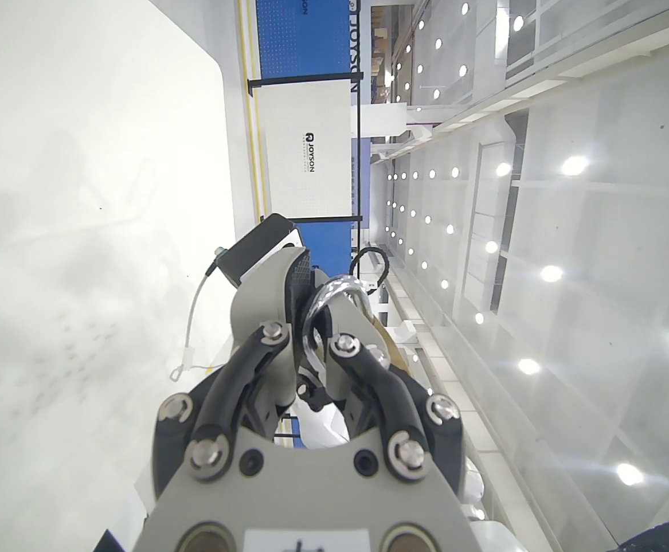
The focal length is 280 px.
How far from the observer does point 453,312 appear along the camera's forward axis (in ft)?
33.391

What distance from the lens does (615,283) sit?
19.524 feet

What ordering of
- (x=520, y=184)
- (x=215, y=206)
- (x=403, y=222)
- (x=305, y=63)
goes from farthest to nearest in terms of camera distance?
1. (x=403, y=222)
2. (x=520, y=184)
3. (x=305, y=63)
4. (x=215, y=206)

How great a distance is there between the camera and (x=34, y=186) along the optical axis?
0.628 ft

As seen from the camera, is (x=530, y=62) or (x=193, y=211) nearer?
(x=193, y=211)

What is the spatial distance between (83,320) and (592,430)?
9.054 m

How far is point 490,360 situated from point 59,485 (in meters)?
10.471

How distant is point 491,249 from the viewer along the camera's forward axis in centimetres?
905.3

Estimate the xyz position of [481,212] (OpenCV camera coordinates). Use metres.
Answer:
(4.872, -2.095, 9.337)

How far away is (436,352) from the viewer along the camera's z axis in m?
10.042

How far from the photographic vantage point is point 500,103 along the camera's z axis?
767.4cm

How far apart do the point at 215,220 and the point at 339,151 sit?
2.714 m

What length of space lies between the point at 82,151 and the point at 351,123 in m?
3.153

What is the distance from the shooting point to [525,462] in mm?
7440

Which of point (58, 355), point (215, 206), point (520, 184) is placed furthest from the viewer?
point (520, 184)

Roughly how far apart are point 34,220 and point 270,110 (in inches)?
124.15

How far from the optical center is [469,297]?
9.711m

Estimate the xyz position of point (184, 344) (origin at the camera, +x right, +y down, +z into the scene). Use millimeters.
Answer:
(-253, 115, 441)

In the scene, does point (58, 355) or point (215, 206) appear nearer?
point (58, 355)

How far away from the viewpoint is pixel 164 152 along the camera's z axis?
1.190 feet

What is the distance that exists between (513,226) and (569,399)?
16.185 ft

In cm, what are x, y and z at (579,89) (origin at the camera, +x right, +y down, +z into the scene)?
(579.6, -438.8, 623.1)

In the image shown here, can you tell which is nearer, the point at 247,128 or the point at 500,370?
the point at 247,128
